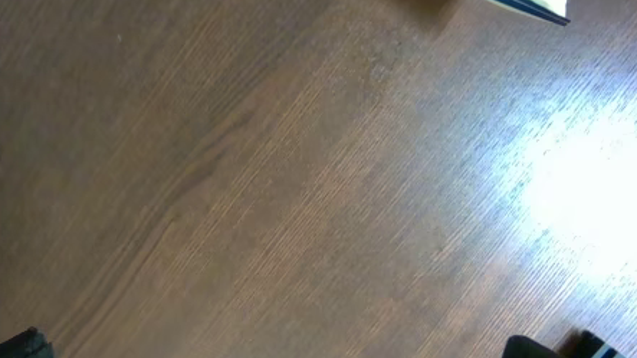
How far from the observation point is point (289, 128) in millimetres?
357

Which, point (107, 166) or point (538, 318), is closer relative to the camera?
point (107, 166)

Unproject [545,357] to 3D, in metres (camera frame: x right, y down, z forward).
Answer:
(0.040, 0.031, 0.085)

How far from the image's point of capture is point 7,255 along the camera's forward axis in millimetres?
352

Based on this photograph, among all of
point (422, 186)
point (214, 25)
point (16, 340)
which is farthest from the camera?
point (422, 186)

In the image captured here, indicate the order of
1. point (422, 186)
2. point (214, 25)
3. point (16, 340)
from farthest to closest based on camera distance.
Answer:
point (422, 186) → point (214, 25) → point (16, 340)

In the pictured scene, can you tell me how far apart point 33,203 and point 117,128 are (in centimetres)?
9.1

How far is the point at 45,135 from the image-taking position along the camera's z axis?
0.344 meters

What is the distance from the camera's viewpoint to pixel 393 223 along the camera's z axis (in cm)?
37.1

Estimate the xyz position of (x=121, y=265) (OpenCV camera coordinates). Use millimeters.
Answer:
(-158, 69, 359)

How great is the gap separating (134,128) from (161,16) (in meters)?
0.087

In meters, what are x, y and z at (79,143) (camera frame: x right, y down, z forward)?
(-0.186, -0.028, 0.346)

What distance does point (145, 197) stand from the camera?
35.5 cm

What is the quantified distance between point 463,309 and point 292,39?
0.251m

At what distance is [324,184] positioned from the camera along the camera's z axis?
36.4 centimetres

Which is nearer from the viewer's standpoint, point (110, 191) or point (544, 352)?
point (544, 352)

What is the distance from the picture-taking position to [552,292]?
387mm

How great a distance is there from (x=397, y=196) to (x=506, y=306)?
0.127 m

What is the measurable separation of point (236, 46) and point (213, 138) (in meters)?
0.071

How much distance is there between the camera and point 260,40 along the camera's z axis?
0.348 metres

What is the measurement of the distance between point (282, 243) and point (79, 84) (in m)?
0.199

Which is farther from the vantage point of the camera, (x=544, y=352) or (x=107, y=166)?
(x=107, y=166)

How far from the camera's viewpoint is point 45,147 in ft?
1.131
